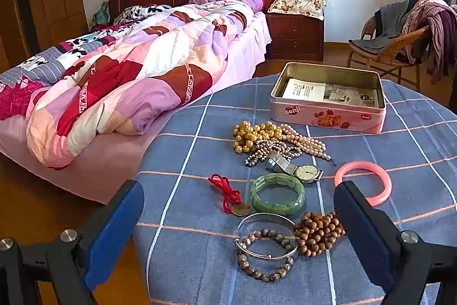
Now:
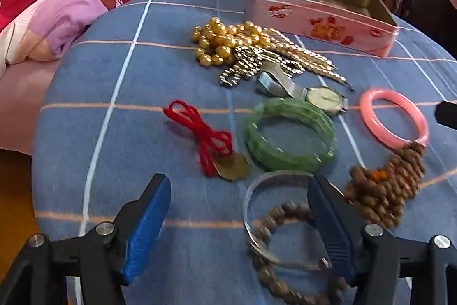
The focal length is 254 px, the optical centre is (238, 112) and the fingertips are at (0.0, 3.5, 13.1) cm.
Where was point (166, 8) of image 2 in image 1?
[218, 110]
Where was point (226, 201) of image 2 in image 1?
[233, 225]
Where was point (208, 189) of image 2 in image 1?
[225, 220]
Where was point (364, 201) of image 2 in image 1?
[303, 230]
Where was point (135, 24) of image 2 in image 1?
[197, 123]
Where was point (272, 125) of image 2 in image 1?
[270, 188]
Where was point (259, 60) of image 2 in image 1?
[271, 148]
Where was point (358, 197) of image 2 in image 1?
[301, 228]
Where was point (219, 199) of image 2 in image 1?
[230, 225]
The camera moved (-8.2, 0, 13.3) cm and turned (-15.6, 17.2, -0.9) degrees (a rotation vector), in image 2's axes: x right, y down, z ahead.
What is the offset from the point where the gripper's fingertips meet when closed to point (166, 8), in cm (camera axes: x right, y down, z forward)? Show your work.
Match in image 1: (218, 110)
Lens distortion: too large to triangulate
Estimated depth ≈ 29.1 cm
Right of the camera ≈ -9.0 cm
Down from the camera ≈ -13.2 cm
Offset = (right, down, depth) - fingertips = (-9.0, -13.2, 29.1) - (0.0, 3.5, 13.1) = (-9.0, -16.7, 16.0) cm
If I closed now, would that point be between the fingertips? no
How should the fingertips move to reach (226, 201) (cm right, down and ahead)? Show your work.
Match in image 1: (233, 225)
Lens distortion: small
Without the rotation = (233, 225) rotated by (15.6, -17.2, 0.9) degrees = (156, 152)
Disparity in x = 156 - 226 = -70 px
Pixels from centre = 156 - 238 = -82 px
Depth = (focal length * move right - pixels from centre * move ahead) / disparity = (254 * (-8.2) - (-82) * 13.3) / (-70) = (-2082.8 - (-1090.6)) / (-70) = -992.2 / (-70) = 14.2 cm
Right of the camera ≈ -0.7 cm
Down from the camera ≈ 5.1 cm
Offset = (right, down, depth) - fingertips = (-0.7, 5.1, 14.2) - (0.0, 3.5, 13.1) = (-0.7, 1.6, 1.1) cm
If I closed now, would that point be between the fingertips? no
